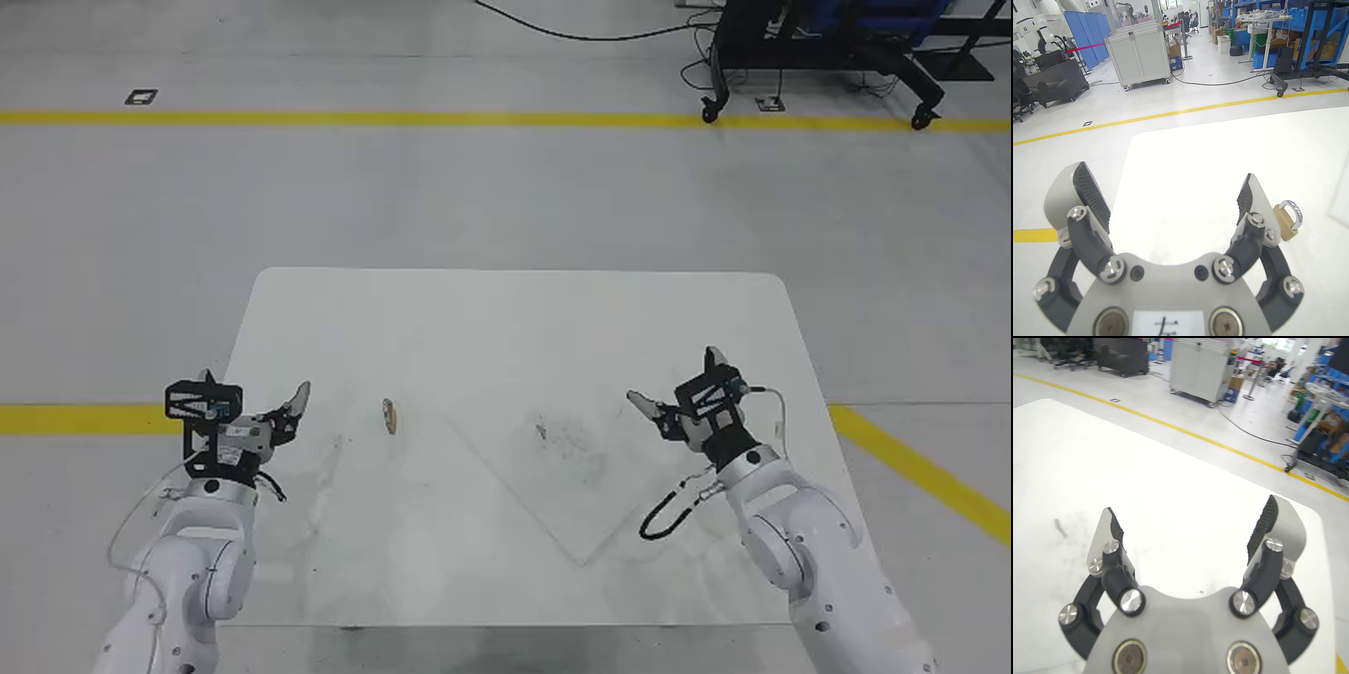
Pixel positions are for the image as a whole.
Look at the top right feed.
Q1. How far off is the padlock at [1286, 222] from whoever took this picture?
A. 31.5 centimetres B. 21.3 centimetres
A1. B. 21.3 centimetres

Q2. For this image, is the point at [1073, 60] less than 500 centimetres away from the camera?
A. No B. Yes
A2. B. Yes

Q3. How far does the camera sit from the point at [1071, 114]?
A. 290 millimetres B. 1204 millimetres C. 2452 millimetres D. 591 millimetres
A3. C. 2452 millimetres

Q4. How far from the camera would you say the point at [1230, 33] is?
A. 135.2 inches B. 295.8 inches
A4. A. 135.2 inches

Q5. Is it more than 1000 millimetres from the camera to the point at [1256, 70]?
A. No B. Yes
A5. B. Yes

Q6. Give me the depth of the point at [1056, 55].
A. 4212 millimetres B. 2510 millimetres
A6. B. 2510 millimetres

